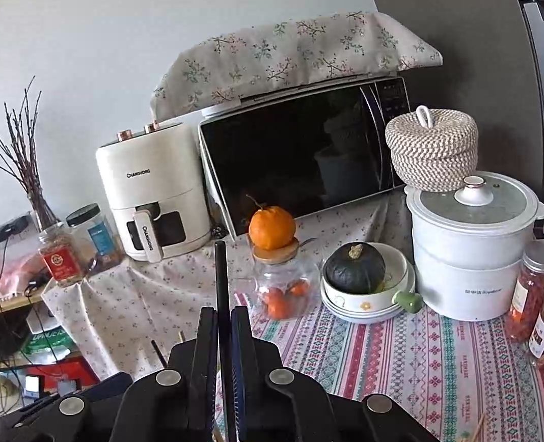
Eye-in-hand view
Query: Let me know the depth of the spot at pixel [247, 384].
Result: 7.6 cm.
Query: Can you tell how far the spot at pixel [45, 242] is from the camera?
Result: 62.0 cm.
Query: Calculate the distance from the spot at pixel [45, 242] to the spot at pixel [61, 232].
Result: 5.1 cm.
